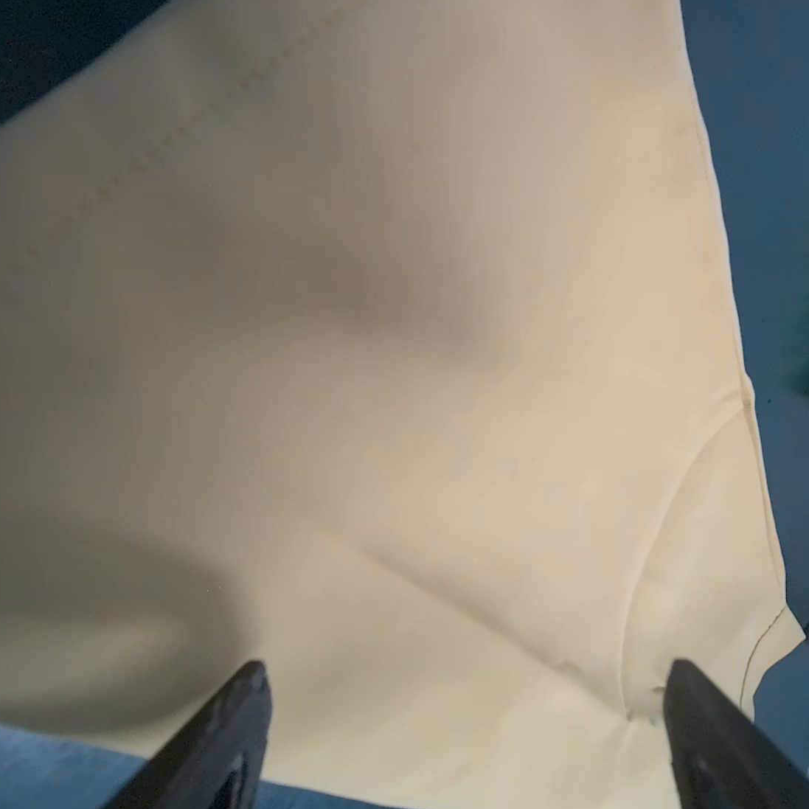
Operator: What is the Euclidean distance from the gripper fingertips to the cloth @ column 273, row 368? Report lengths in cm. Return JSON.
Robot: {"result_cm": 7.7}
